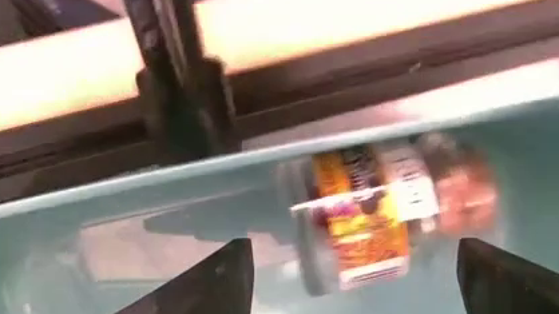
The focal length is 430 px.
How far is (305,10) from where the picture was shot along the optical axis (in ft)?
0.44

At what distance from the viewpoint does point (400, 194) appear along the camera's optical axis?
112 mm

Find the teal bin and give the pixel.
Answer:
[552, 181]

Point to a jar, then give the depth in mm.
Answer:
[391,211], 112 mm

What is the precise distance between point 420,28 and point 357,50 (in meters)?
0.02

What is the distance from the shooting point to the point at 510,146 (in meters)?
0.13

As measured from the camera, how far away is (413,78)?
0.441ft

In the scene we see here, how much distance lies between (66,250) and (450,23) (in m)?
0.15

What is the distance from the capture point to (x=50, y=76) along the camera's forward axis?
138 millimetres

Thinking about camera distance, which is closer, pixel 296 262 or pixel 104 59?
pixel 104 59

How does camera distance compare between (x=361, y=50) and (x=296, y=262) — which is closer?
(x=361, y=50)

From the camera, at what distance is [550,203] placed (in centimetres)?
13.3

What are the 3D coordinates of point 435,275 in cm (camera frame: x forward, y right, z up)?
(16.0, 6.0, -4.6)

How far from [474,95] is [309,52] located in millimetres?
57

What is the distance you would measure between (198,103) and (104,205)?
0.06 meters

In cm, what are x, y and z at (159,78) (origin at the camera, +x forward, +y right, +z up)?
(11.9, -3.1, 2.1)

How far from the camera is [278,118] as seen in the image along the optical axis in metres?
0.13

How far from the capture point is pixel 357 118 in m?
0.14

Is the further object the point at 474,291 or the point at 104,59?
the point at 104,59
